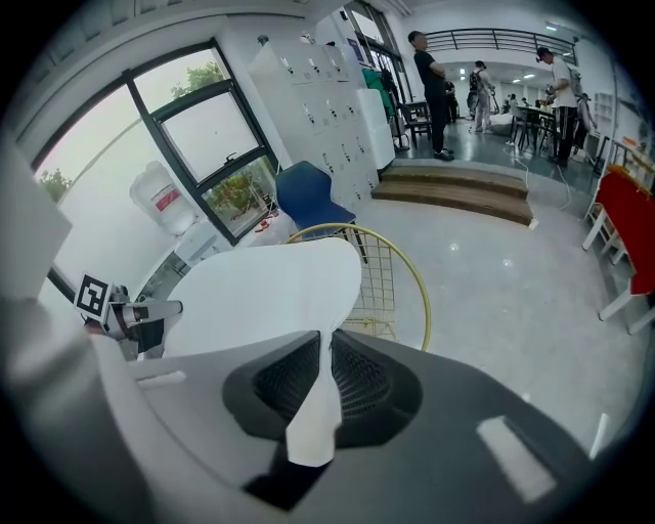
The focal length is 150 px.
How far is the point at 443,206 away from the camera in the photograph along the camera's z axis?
1.339 metres

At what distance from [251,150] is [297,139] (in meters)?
0.566

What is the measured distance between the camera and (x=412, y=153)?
1924 millimetres

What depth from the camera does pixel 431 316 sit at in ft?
2.555

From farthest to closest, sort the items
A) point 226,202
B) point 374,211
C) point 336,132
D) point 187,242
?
point 374,211
point 226,202
point 336,132
point 187,242

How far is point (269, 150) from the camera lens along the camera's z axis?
147.3 centimetres

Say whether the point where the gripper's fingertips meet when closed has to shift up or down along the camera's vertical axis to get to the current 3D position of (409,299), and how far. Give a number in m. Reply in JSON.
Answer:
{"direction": "down", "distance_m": 0.225}

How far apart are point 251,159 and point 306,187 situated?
2.870 ft

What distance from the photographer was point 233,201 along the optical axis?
1.460 m

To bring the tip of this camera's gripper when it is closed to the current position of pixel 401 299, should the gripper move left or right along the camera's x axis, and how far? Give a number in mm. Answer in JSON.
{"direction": "right", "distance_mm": 493}

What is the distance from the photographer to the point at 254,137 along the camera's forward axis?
1.328 meters

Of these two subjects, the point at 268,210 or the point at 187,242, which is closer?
the point at 187,242

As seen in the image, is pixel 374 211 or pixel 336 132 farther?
pixel 374 211

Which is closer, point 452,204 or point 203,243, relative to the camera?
point 203,243

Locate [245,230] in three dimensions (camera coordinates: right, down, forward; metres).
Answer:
(-0.911, -0.284, 1.589)

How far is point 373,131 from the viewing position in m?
1.498

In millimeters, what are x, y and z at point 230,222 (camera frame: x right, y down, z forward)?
(-1041, -365, 1495)

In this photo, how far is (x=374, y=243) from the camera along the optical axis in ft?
4.547

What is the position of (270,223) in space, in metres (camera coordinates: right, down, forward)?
(-0.511, -0.297, 1.339)

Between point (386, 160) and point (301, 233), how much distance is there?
2026 millimetres

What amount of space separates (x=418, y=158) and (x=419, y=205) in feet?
2.857

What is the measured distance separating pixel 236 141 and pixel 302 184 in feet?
3.213

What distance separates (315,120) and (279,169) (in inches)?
30.36

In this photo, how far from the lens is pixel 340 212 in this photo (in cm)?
109.3

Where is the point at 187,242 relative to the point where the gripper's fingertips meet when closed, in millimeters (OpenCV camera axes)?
(-841, -140, 645)

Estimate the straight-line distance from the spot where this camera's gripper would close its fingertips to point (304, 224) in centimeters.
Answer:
109.8

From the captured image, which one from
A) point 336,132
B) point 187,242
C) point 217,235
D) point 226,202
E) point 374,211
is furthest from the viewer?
point 374,211
